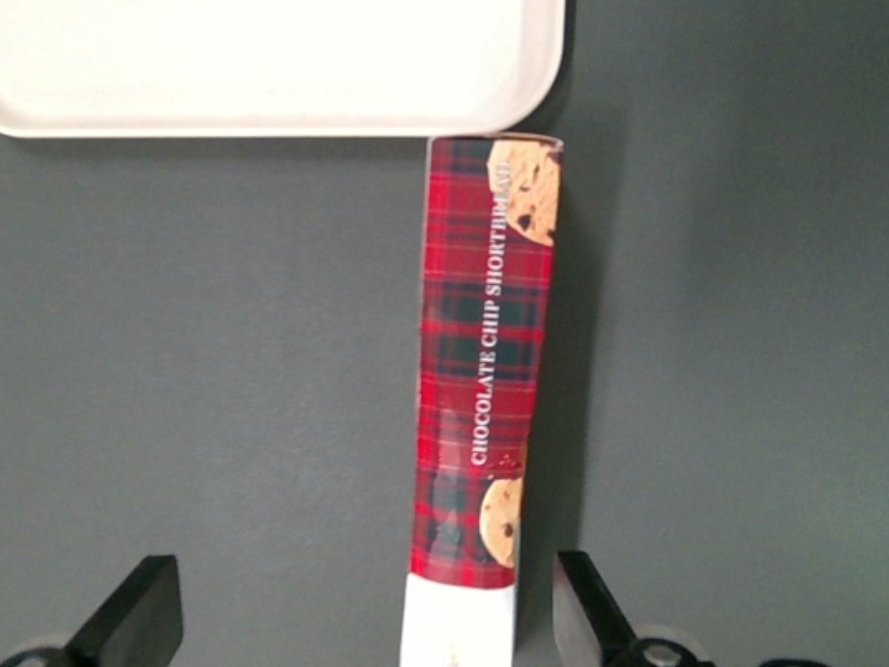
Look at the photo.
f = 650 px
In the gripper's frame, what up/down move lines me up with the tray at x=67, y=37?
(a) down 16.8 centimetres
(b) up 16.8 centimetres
(b)
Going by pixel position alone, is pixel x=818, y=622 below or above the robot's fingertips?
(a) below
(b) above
(a)
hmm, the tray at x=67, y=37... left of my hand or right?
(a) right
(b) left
(b)
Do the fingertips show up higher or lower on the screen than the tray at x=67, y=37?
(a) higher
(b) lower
(b)
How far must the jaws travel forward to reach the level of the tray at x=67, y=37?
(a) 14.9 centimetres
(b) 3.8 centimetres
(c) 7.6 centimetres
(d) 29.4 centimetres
(a)
